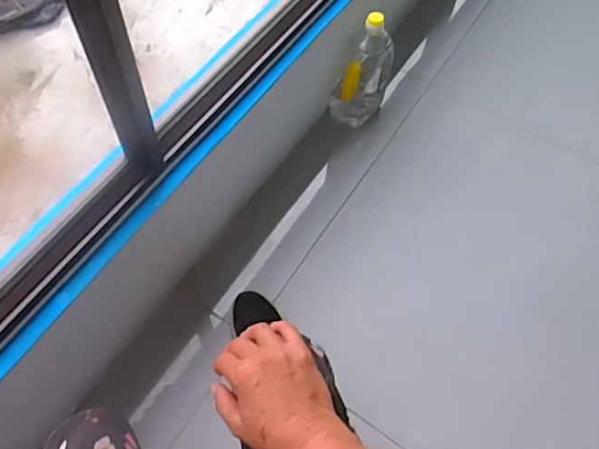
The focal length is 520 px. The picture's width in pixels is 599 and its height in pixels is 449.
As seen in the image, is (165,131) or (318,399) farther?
(165,131)

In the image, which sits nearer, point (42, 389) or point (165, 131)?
point (165, 131)

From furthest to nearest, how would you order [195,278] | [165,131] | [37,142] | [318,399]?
1. [37,142]
2. [195,278]
3. [165,131]
4. [318,399]

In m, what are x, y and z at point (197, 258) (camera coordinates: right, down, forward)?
(-0.222, 0.072, 1.104)

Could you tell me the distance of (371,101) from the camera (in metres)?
1.197

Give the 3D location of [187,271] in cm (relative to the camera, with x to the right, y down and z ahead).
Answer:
(-24.1, 9.8, 109.2)

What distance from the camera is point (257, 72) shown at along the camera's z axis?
0.896 metres

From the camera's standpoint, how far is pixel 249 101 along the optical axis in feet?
2.909

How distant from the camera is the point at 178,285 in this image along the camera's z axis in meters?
1.083

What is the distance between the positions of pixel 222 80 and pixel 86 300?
48.0 centimetres

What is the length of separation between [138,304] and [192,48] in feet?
2.688

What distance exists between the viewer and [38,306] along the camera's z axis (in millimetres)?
688

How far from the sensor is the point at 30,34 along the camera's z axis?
144.5cm

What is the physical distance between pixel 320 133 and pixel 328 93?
0.099 meters

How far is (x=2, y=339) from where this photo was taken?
655 millimetres

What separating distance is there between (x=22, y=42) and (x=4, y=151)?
35.9 centimetres

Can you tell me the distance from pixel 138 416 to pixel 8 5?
4.130 ft

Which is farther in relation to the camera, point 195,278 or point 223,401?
point 195,278

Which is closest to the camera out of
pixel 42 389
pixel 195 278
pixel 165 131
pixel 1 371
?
pixel 1 371

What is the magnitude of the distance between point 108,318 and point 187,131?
409 mm

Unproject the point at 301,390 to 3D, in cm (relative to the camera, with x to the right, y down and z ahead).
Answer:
(0.0, 14.9, 47.7)

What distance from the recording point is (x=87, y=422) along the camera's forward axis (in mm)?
612

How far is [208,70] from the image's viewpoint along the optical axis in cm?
84.9
